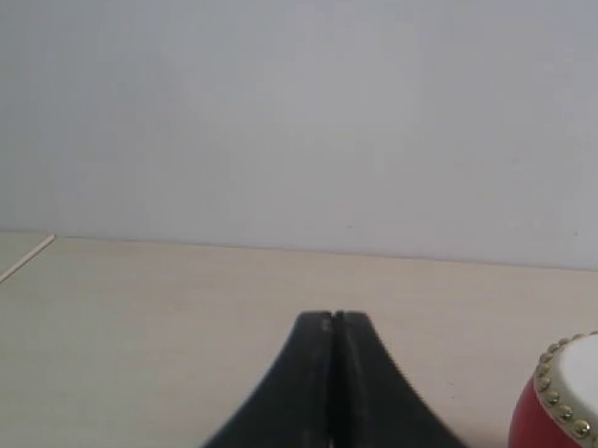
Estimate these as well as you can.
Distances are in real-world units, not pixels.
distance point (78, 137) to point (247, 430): 64.1 centimetres
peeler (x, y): no peeler in view
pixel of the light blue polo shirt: not in frame
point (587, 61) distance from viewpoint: 55.7 centimetres
